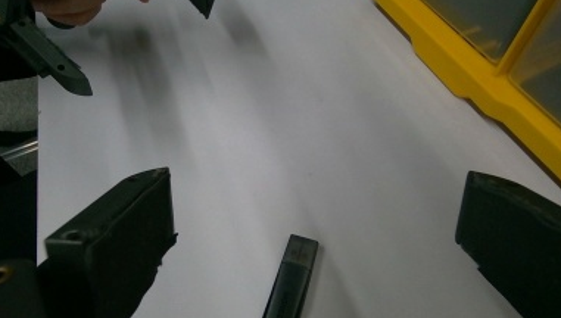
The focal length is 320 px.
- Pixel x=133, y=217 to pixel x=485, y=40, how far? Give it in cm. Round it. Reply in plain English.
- Pixel x=133, y=217 and pixel x=485, y=40 sit about 22 cm from each other.
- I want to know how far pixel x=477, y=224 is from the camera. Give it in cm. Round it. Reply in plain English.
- The z-distance from the camera to pixel x=477, y=224 is 8 cm.
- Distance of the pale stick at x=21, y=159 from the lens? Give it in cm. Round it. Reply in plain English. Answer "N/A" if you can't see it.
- N/A
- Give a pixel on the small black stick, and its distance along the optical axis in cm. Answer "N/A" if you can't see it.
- x=287, y=283, 16 cm
